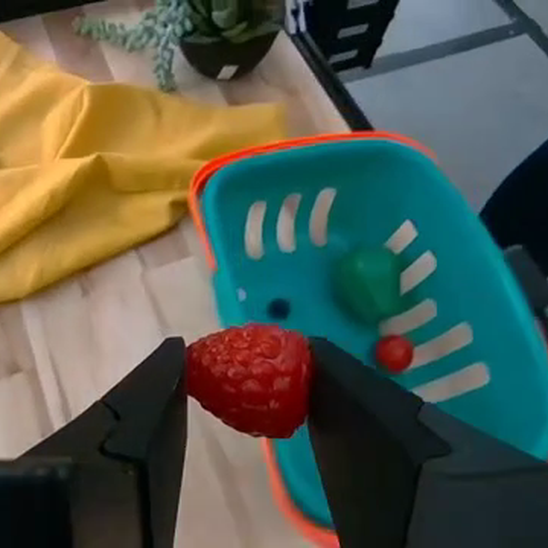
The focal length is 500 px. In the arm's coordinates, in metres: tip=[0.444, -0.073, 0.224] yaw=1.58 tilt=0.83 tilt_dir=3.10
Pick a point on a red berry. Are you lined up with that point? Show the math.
Red berry: pixel (248, 378)
Going straight down, the gripper lands at: (254, 364)
Gap right in the image ~ -0.003 m
Gap up in the image ~ -0.007 m
Image right, in the arm's axes = (cos(yaw), sin(yaw)) = (cos(1.58), sin(1.58)) = (-0.009, 1.000)
Image up, in the arm's axes = (-sin(yaw), cos(yaw)) = (-1.000, -0.009)
Move = gap right * image right + gap up * image up = -0.003 * (-0.009, 1.000) + (-0.007) * (-1.000, -0.009) = (0.007, -0.003) m
New position = tip + move = (0.444, -0.073) + (0.007, -0.003) = (0.451, -0.076) m
Distance to move = sqrt(0.007**2 + (-0.003)**2) = 0.008 m
Lined up (within 0.02 m)? 0.008 < 0.02, so yes
